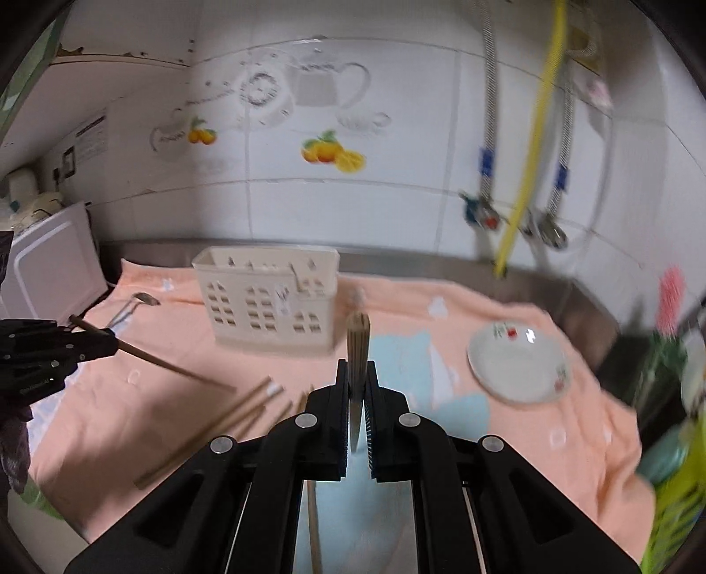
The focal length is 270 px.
Estimate the real-world distance between point (396, 343) and point (160, 283).
[1] 1131mm [2] 761mm [3] 345mm [4] 513mm
=> [4] 513mm
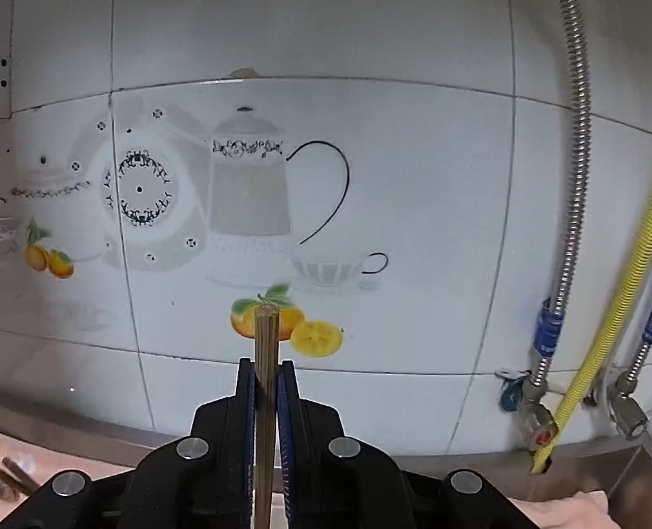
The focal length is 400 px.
Estimate the real-world distance between point (157, 282) and point (325, 157).
[1] 181mm [2] 840mm [3] 302mm [4] 504mm
=> [1] 181mm
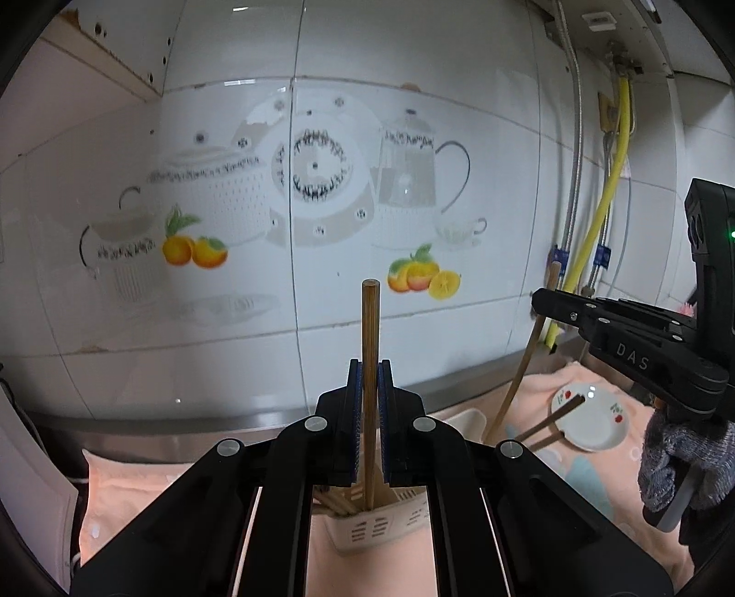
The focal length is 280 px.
Estimate the real-world distance between point (136, 353) and point (321, 360).
[1] 336mm [2] 217mm
=> [2] 217mm
